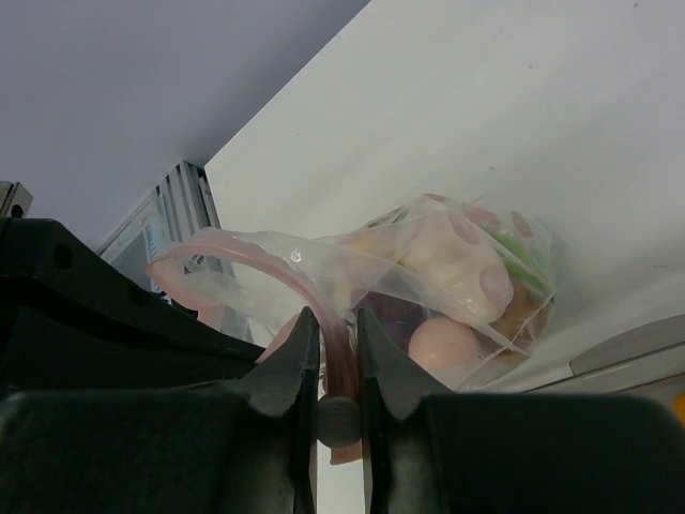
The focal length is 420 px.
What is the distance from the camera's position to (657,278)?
1.012 ft

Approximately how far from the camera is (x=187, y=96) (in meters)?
0.627

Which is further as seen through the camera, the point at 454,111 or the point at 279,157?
the point at 279,157

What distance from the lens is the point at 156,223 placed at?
708 millimetres

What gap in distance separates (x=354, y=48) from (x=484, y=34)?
0.174 metres

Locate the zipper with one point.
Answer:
(252, 255)

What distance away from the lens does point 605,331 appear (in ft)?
1.046

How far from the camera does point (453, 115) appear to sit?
43.9 cm

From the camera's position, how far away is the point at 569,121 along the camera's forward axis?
371mm

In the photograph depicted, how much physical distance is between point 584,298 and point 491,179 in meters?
0.137

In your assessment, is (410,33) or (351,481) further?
(410,33)

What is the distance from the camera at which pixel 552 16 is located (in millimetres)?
402

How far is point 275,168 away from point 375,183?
0.169 metres

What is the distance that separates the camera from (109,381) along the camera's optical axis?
0.134 meters

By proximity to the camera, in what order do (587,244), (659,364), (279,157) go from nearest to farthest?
(659,364) → (587,244) → (279,157)

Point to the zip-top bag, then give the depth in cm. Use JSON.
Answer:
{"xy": [460, 257], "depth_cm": 26.6}

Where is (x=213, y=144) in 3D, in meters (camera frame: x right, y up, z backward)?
(-0.228, 0.201, -0.714)

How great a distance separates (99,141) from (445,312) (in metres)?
0.613

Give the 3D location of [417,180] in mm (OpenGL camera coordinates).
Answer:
(75, 86, -444)
